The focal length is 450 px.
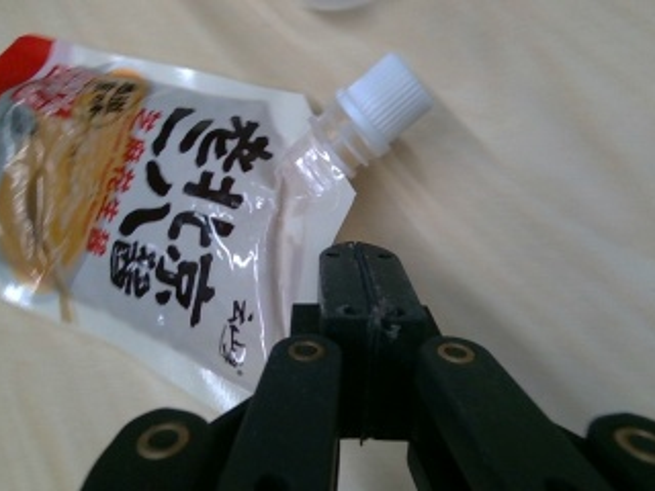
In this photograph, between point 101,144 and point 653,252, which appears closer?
point 653,252

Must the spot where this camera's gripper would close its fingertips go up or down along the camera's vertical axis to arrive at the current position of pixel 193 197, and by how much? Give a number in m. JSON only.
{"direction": "up", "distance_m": 0.023}

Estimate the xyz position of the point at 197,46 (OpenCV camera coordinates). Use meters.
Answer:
(-0.047, -0.072, 0.157)

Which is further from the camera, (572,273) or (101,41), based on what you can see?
(101,41)

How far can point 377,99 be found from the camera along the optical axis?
0.118 m

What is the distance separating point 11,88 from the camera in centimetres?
15.5

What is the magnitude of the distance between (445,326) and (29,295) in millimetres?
133

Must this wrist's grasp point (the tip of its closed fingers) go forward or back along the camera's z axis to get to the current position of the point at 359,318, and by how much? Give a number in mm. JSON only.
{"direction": "back", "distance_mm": 36}

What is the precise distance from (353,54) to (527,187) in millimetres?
68

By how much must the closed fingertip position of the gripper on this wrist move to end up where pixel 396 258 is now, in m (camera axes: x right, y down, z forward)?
(0.013, -0.005, 0.001)

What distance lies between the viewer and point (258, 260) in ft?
0.351

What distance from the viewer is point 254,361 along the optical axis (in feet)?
0.334

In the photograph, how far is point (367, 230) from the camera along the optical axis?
0.418 feet

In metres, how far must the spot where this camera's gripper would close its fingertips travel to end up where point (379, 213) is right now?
0.026

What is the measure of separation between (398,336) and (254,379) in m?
0.042

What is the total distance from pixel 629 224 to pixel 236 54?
129 mm

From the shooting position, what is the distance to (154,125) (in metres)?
0.139

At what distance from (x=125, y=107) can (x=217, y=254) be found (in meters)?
0.062

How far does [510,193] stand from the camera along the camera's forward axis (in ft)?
0.400

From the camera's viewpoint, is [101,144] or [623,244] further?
[101,144]

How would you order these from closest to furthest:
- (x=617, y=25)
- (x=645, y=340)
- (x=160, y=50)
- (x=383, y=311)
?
(x=383, y=311), (x=645, y=340), (x=617, y=25), (x=160, y=50)

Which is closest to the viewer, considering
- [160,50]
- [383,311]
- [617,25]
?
[383,311]

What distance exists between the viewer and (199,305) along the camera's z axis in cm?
12.6

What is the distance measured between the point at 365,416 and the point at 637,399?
7.0 centimetres

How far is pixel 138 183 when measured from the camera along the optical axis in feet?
0.440

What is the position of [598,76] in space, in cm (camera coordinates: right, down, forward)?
(7.5, -4.7, 12.5)

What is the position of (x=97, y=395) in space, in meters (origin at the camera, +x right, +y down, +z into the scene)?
(-0.070, 0.046, 0.131)
